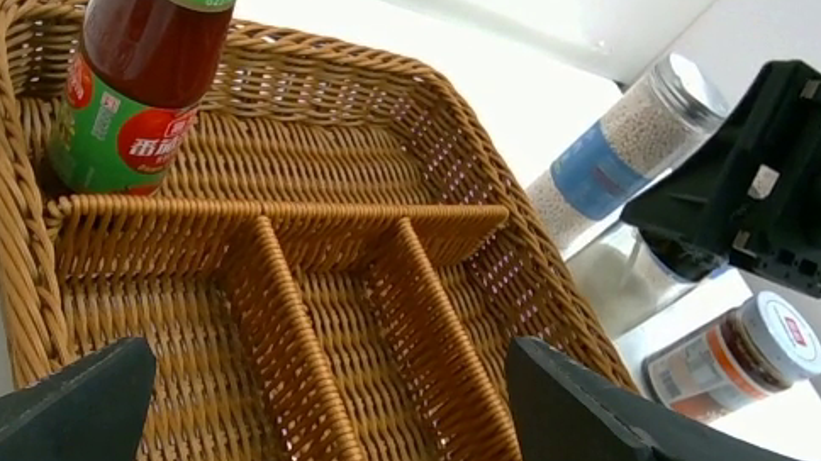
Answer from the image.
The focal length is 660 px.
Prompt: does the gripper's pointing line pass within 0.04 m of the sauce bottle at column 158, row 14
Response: no

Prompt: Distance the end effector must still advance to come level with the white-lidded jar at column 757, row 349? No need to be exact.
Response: Looks like 0.15 m.

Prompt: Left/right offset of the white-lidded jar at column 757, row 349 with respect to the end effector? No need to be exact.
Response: 0.26 m right, more or less.

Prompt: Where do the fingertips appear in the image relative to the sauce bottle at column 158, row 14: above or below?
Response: In the image, the fingertips are below the sauce bottle at column 158, row 14.

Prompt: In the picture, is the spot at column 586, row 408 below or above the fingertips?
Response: The spot at column 586, row 408 appears below the fingertips in the picture.

